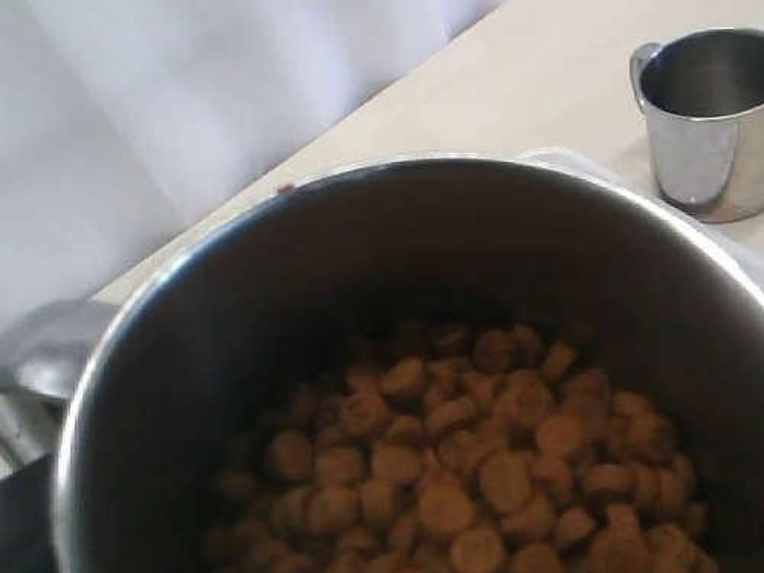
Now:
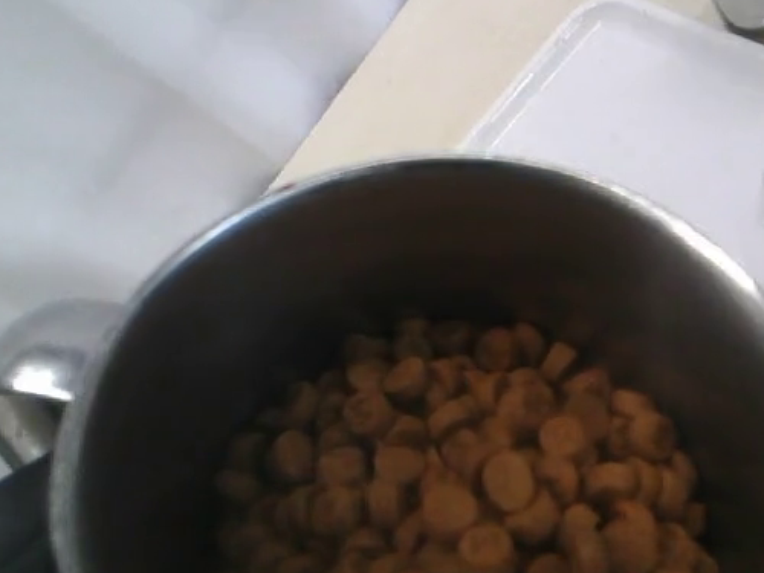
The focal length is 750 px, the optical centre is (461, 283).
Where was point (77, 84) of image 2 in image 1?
[6, 78]
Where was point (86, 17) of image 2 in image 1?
[44, 17]
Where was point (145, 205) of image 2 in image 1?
[28, 225]
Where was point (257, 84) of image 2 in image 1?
[191, 140]
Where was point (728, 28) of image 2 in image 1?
[662, 197]
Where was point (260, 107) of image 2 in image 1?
[186, 163]
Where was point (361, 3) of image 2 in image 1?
[313, 99]
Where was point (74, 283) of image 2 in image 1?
out of view
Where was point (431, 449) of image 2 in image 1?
on the gripper
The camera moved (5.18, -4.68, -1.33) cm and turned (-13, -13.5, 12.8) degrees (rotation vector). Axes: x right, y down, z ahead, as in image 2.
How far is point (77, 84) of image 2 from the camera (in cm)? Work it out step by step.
Match in image 1: (6, 78)
Lens distortion: small
Without the rotation = (6, 78) rotated by (13, 13.5, -12.8) degrees = (148, 4)
Parallax in y = 4 - 84 = -80 px
Pixels from centre = 4 - 283 = -279 px
Depth = (focal length · move down - pixels from centre · move ahead) / parallax = (750 · (-4.68) - (-279) · (-1.33)) / (-80) = (-3510 - 371.07) / (-80) = -3881.07 / (-80) = 48.5 cm
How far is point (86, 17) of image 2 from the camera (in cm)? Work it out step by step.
Match in image 1: (44, 17)
Lens distortion: small
Without the rotation = (44, 17) rotated by (13, 13.5, -12.8) degrees = (160, -68)
Parallax in y = -68 - 17 = -85 px
Pixels from centre = -68 - 283 = -351 px
Depth = (focal length · move down - pixels from centre · move ahead) / parallax = (750 · (-4.68) - (-351) · (-1.33)) / (-85) = (-3510 - 466.83) / (-85) = -3976.83 / (-85) = 46.8 cm
